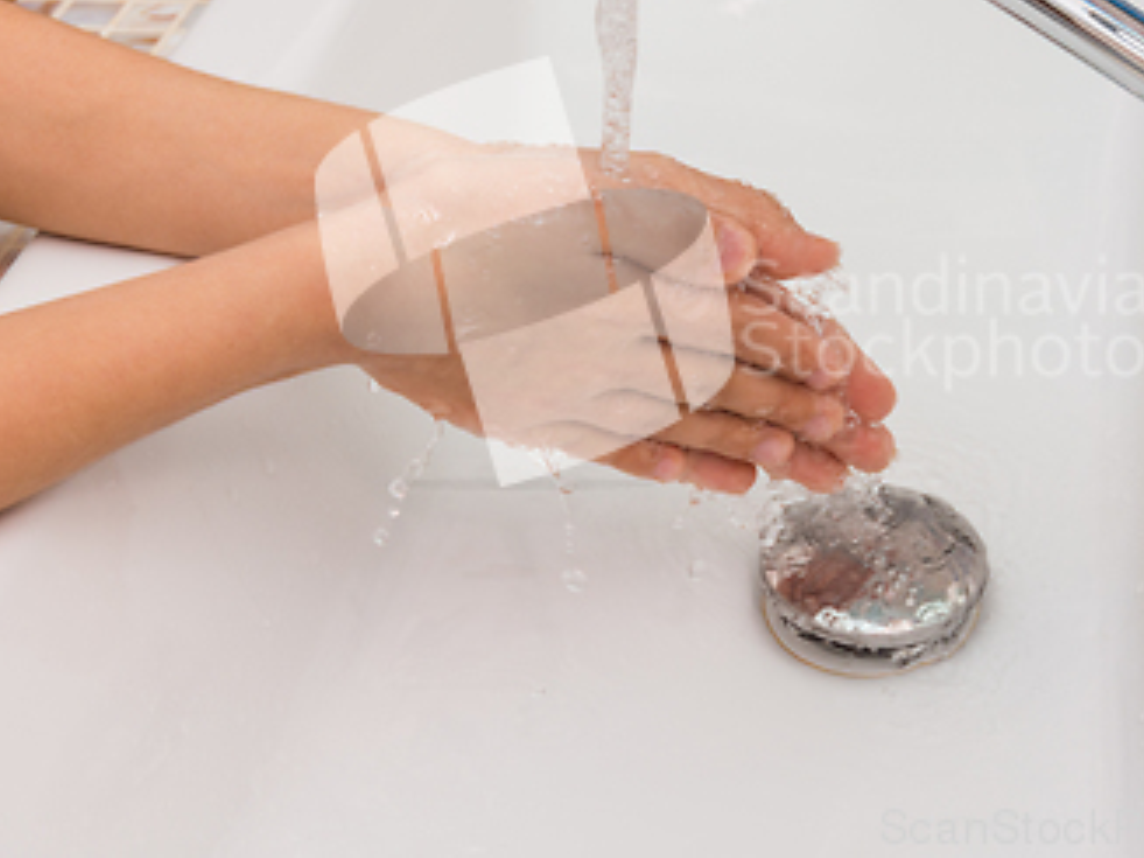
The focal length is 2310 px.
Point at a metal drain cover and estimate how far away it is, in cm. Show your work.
Pixel: (872, 579)
Edge pixels: (760, 579), (988, 579)
Size in the image = 988 - 760 = 228 px
True size ≈ 7.1 cm
Distance from the camera = focal length × true size / size in the image = 2310 × 7.1 / 228 = 71.9 cm
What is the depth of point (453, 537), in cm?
75.8
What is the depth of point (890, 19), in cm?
94.9
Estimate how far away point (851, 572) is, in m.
0.721
